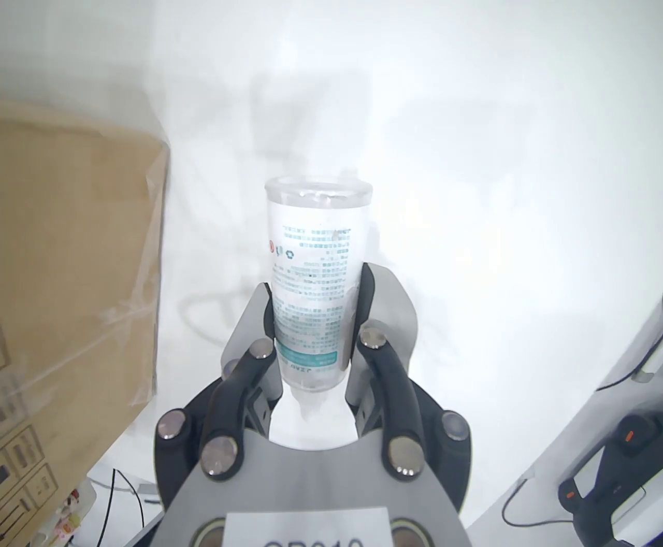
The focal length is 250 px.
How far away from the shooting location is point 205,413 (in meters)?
0.073

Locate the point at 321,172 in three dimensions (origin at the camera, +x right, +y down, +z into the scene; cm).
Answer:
(-0.3, -5.9, 15.2)

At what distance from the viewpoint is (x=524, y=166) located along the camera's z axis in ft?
0.458

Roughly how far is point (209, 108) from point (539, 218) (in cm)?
21.1

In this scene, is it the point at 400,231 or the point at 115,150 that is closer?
the point at 115,150

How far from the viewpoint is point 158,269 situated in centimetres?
18.0

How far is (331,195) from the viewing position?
0.260ft

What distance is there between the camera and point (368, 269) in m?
0.111

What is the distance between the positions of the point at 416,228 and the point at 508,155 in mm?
66

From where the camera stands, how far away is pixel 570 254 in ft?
0.509

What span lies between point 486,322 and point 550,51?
16.8cm

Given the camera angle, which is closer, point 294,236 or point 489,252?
point 294,236

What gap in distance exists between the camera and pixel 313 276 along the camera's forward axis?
97mm

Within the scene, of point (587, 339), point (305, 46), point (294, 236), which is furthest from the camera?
point (587, 339)

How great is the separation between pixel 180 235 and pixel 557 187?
0.803 feet

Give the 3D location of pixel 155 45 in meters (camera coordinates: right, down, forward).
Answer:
(-0.100, -0.131, 0.133)

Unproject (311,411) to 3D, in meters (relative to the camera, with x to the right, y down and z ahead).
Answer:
(-0.015, 0.131, 0.229)

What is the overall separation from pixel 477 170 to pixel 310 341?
5.34 inches

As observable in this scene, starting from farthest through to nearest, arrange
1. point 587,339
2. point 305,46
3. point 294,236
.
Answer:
point 587,339
point 305,46
point 294,236

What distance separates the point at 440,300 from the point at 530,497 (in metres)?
1.657

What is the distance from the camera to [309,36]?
0.127 meters

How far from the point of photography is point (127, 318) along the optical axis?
0.162m

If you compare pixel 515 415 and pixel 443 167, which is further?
pixel 515 415
